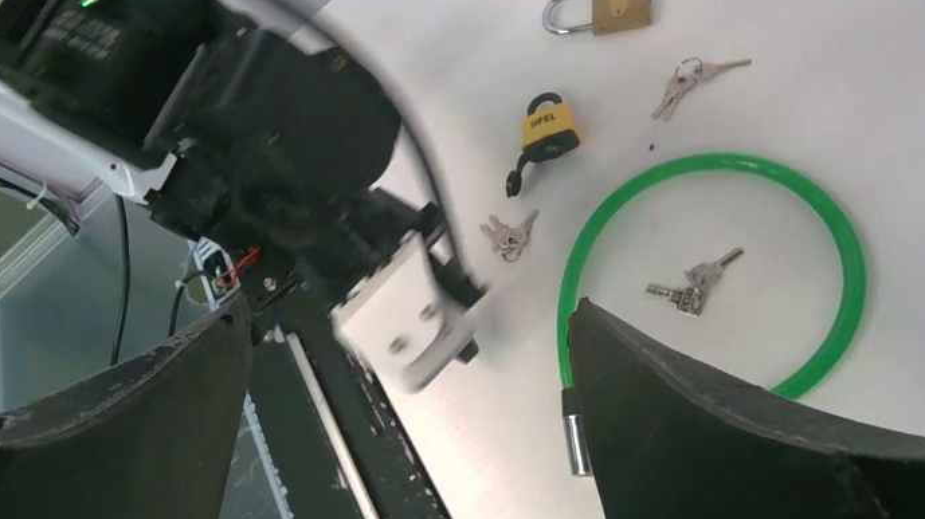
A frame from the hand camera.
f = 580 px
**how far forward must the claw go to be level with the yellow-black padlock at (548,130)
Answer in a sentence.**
It's 30.0 cm.

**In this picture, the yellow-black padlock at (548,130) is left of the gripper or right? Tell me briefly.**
Right, as far as I can tell.

